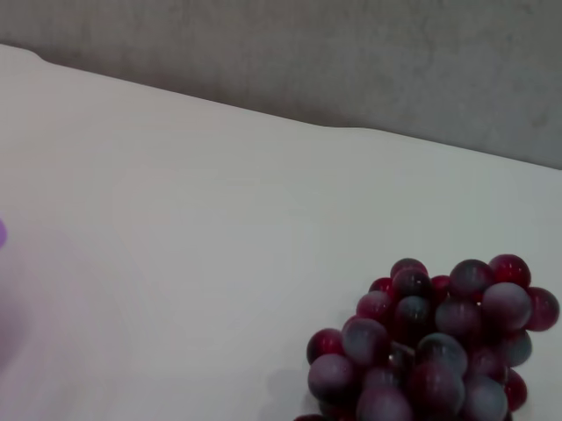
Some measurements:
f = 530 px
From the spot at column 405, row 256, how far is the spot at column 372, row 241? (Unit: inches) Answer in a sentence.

The spot at column 405, row 256 and the spot at column 372, row 241 sit about 1.0 inches from each other.

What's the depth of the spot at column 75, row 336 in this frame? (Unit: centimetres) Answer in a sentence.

The distance between the lens and the spot at column 75, row 336 is 26.8 centimetres.

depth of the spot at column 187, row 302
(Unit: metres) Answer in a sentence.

From the lens, the spot at column 187, row 302 is about 0.298 metres away.

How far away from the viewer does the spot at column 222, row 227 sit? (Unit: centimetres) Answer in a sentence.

The estimated depth of the spot at column 222, row 227 from the camera is 36.9 centimetres.

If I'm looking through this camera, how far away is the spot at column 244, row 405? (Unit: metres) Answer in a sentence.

Along the camera's viewing axis, the spot at column 244, row 405 is 0.244 metres out.

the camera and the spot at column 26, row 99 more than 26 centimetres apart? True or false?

True

